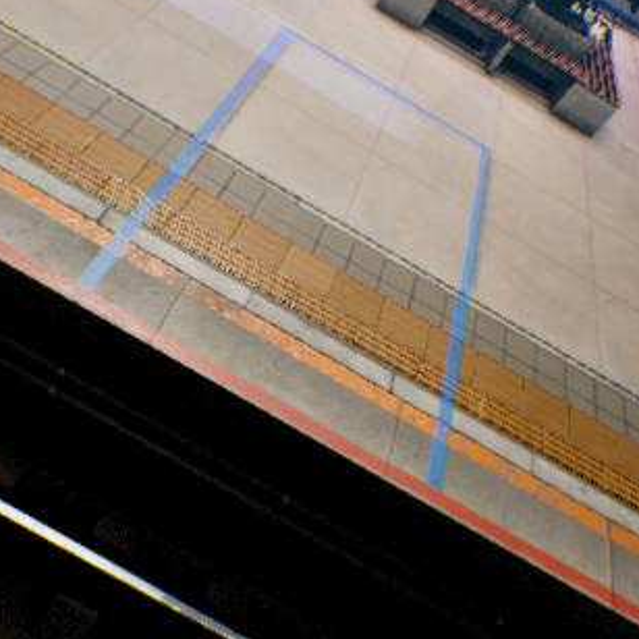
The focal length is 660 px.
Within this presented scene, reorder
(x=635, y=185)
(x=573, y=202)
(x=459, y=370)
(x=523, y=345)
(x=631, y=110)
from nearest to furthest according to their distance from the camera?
1. (x=459, y=370)
2. (x=523, y=345)
3. (x=573, y=202)
4. (x=635, y=185)
5. (x=631, y=110)

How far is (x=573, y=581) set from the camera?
17.5ft

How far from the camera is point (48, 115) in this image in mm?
5655

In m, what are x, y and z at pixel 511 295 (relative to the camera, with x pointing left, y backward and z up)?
(-1.93, -7.37, 0.24)

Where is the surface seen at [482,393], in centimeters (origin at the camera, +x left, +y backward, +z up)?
(-138, -617, -66)

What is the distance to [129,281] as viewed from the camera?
497 cm

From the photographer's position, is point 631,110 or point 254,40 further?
point 631,110

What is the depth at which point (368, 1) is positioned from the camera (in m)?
10.8

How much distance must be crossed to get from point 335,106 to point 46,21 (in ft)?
11.1

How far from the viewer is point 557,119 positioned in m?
11.2

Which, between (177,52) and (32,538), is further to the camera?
(177,52)

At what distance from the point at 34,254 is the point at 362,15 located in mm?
7447

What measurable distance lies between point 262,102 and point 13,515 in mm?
5121

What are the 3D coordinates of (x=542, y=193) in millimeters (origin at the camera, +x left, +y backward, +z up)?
(-2799, -9287, 1620)

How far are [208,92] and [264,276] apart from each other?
2.56 meters

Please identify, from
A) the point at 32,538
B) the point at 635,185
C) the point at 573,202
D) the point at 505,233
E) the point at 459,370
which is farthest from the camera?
the point at 635,185

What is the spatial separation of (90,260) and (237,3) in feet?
17.4

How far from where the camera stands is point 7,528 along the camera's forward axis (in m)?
4.41

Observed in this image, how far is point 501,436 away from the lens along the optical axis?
5.94m

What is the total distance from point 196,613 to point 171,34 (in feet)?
20.0

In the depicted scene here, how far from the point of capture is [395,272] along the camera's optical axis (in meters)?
6.69

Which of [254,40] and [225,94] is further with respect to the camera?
[254,40]

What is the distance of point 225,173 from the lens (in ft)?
20.9
